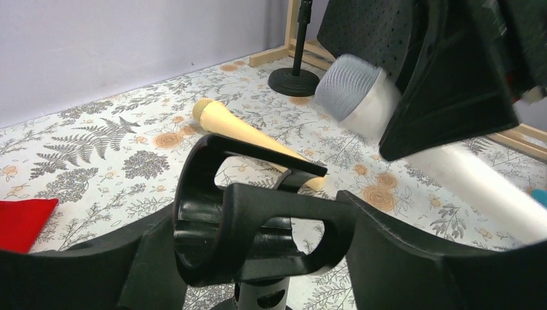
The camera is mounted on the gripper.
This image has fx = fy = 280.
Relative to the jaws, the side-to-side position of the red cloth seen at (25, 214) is 25.4 cm left.
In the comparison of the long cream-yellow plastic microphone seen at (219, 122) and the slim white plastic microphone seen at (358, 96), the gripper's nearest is the slim white plastic microphone.
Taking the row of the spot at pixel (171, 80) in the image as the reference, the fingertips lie below it.
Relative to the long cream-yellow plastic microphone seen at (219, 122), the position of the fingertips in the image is lower.
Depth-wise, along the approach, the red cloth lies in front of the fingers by 5.5 cm.
